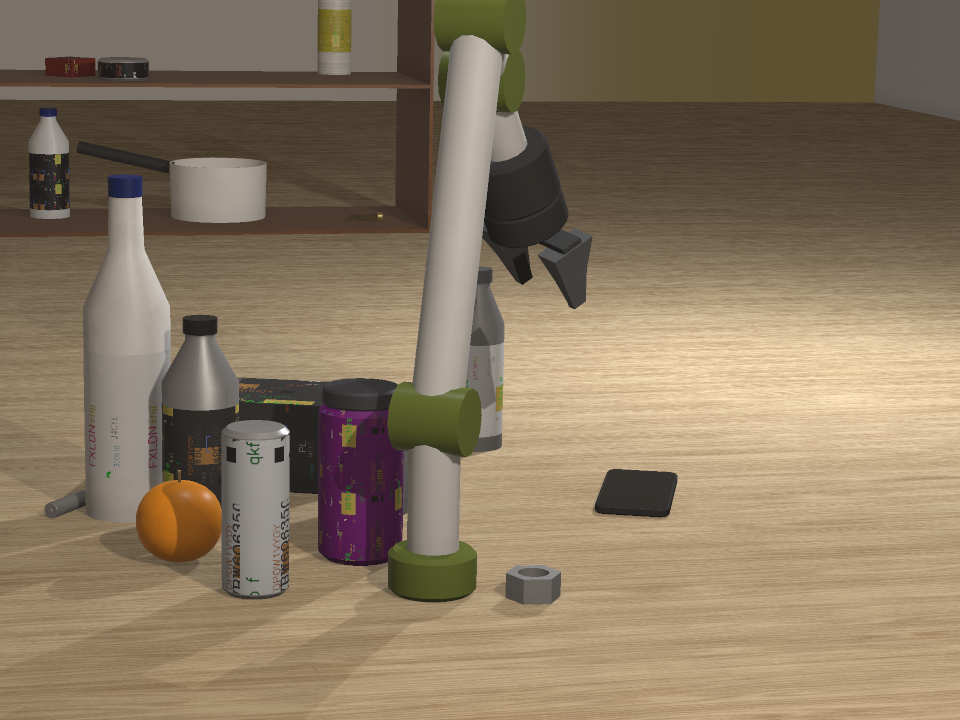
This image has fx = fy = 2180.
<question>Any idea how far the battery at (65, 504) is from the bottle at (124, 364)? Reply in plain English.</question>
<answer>The estimated distance from the bottle at (124, 364) to the battery at (65, 504) is 0.14 metres.</answer>
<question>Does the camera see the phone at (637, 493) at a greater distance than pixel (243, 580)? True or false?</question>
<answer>true</answer>
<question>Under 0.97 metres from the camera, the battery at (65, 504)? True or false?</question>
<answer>false</answer>
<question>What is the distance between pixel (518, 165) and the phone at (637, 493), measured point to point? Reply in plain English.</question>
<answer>Pixel (518, 165) and the phone at (637, 493) sit about 0.36 metres from each other.</answer>
